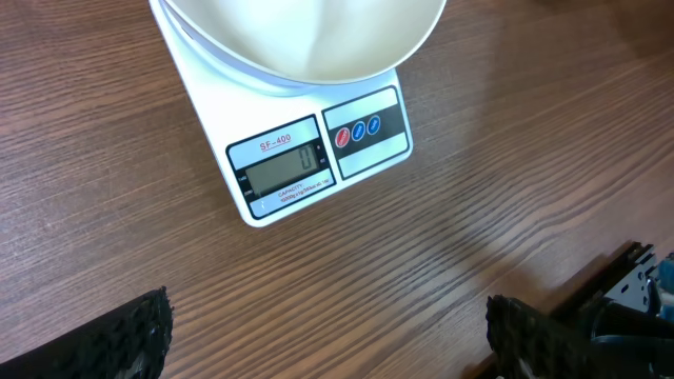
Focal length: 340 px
The width across the display works out to 2.0cm.
The true length of the display, not its pixel size, is 5.0cm.
The distance between the lens and the display is 23.9cm.
The scale seen at x=302, y=140 and the display seen at x=279, y=170 are 2.7cm apart.
